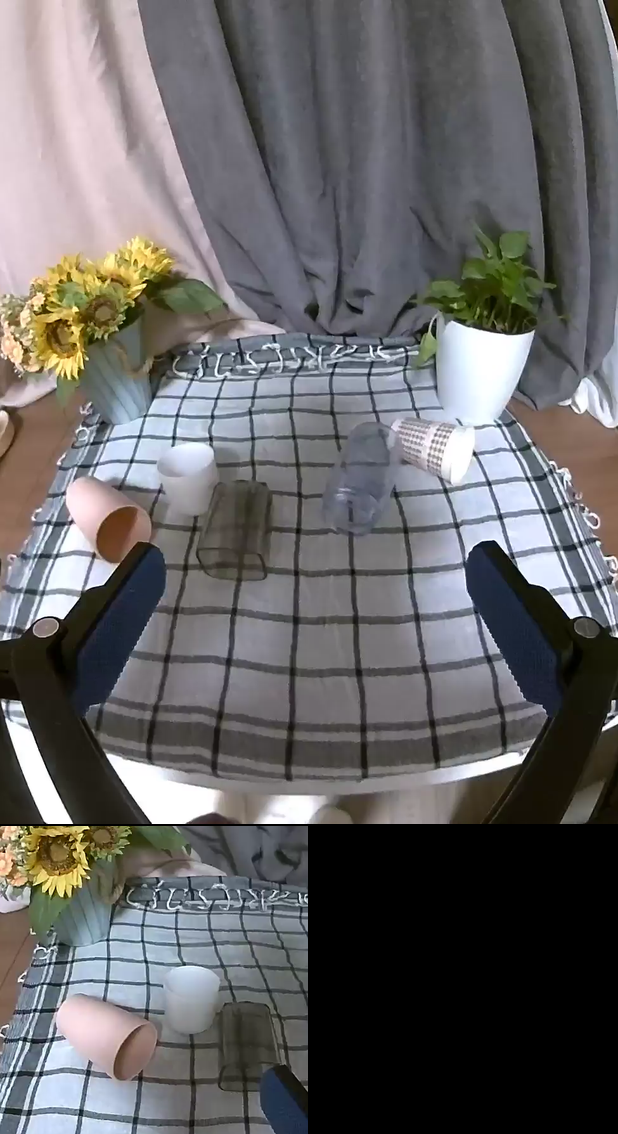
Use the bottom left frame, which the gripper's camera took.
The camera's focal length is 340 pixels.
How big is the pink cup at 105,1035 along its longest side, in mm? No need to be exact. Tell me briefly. Somewhere around 125 millimeters.
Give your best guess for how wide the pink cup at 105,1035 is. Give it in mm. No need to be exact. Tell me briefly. 69 millimeters or so.
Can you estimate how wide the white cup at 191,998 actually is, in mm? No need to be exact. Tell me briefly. Probably around 67 millimeters.
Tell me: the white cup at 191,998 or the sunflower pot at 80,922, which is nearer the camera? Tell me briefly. The white cup is nearer.
